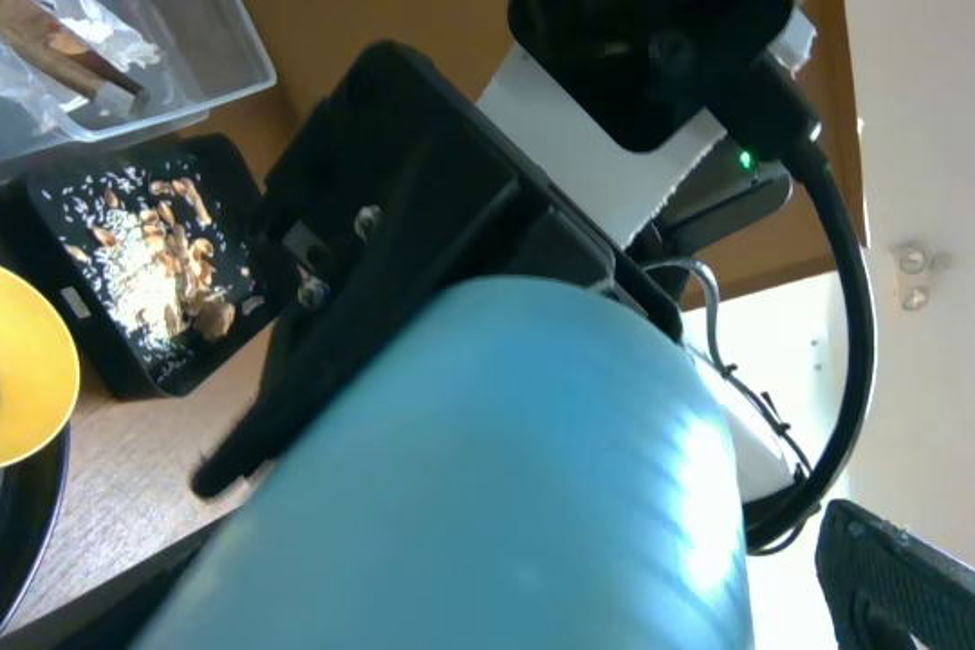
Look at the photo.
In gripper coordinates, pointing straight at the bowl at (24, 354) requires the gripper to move down.
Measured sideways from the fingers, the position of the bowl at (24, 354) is 319 mm to the left.
